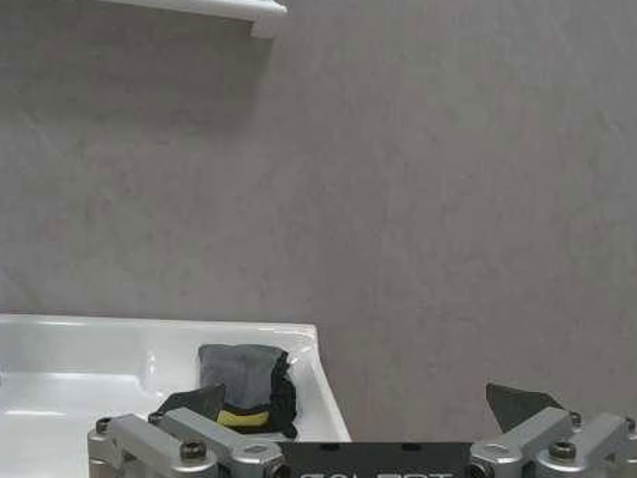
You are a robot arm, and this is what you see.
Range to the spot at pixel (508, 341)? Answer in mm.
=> 816 millimetres
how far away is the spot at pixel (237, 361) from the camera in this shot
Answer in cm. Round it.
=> 63 centimetres
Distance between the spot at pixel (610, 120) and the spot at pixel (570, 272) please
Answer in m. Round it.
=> 0.23 metres
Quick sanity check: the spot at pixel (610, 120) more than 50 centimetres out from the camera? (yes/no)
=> yes
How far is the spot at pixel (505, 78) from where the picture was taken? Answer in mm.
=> 741 millimetres
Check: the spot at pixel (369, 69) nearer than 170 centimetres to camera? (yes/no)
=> yes
